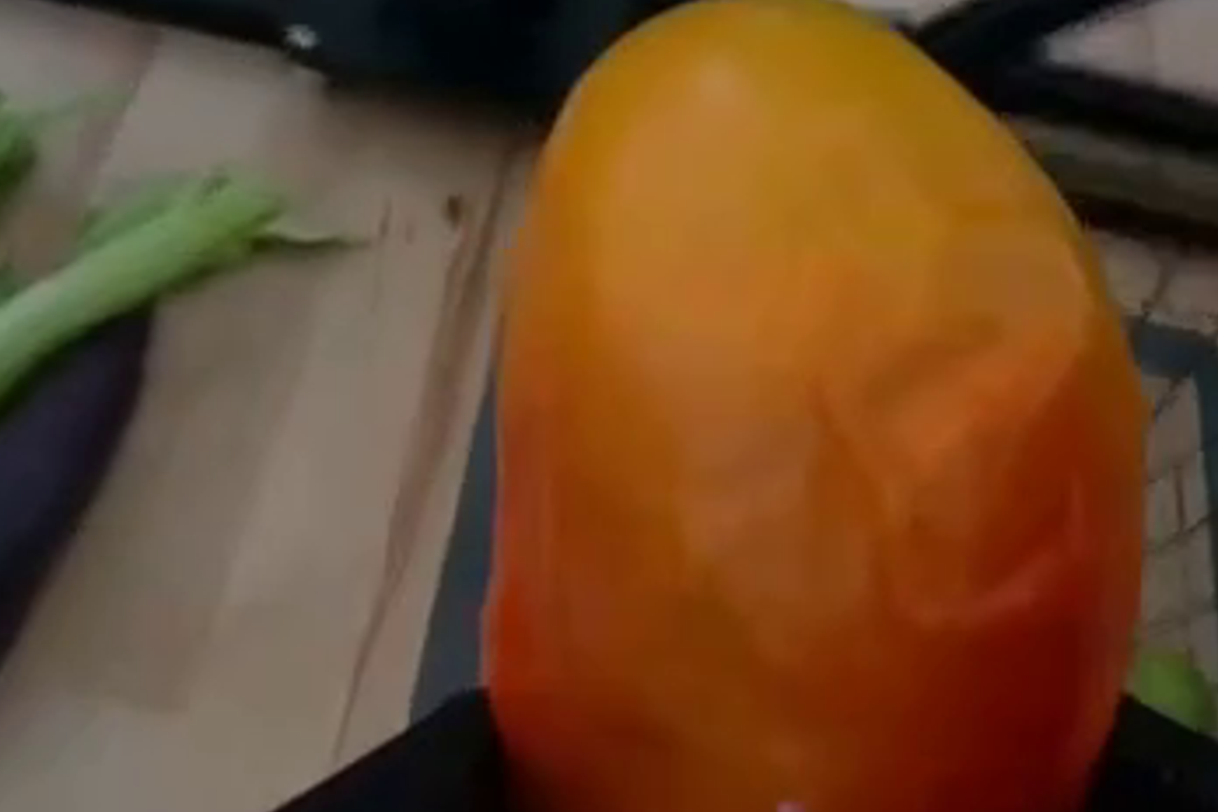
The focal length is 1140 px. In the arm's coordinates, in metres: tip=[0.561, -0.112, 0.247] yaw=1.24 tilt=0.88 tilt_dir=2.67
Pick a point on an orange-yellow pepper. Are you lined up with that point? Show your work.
Orange-yellow pepper: pixel (817, 516)
Where the gripper would land, going straight down: (805, 757)
Gap right in the image ≈ -0.008 m
Gap up in the image ≈ 0.005 m
Image right, in the arm's axes = (cos(yaw), sin(yaw)) = (cos(1.24), sin(1.24)) = (0.325, 0.946)
Image up, in the arm's axes = (-sin(yaw), cos(yaw)) = (-0.946, 0.325)
Move = gap right × image right + gap up × image up = -0.008 × (0.325, 0.946) + 0.005 × (-0.946, 0.325) = (-0.007, -0.006) m
New position = tip + move = (0.561, -0.112) + (-0.007, -0.006) = (0.554, -0.118) m
Distance to move = √((-0.007)² + (-0.006)²) = 0.009 m
Lined up (within 0.02 m)? 0.009 < 0.02, so yes
